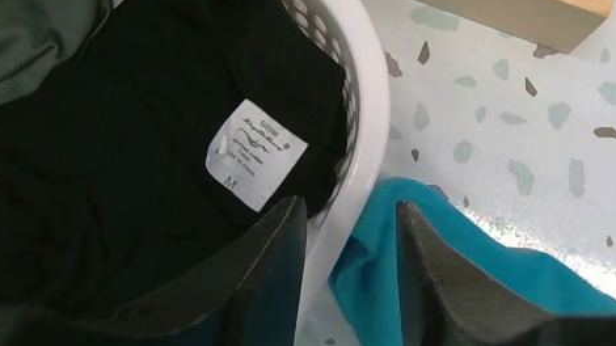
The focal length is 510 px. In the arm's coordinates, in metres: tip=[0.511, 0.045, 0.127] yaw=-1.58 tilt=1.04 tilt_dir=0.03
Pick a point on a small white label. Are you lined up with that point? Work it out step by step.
Small white label: pixel (252, 155)
Where the gripper would land if lowered straight down: (356, 213)
Error right in the image ~ -0.039 m
Error up in the image ~ 0.022 m
Image right, in the arm's axes = (cos(yaw), sin(yaw)) = (cos(-1.58), sin(-1.58)) = (-0.009, -1.000)
Image up, in the arm's axes = (-sin(yaw), cos(yaw)) = (1.000, -0.009)
Move = error right * image right + error up * image up = -0.039 * (-0.009, -1.000) + 0.022 * (1.000, -0.009) = (0.022, 0.039) m
Goal = tip + move = (0.511, 0.045) + (0.022, 0.039) = (0.533, 0.084) m
Length of the move = sqrt(0.022**2 + 0.039**2) = 0.045 m
Lined up (within 0.02 m)? 0.045 >= 0.02, so no
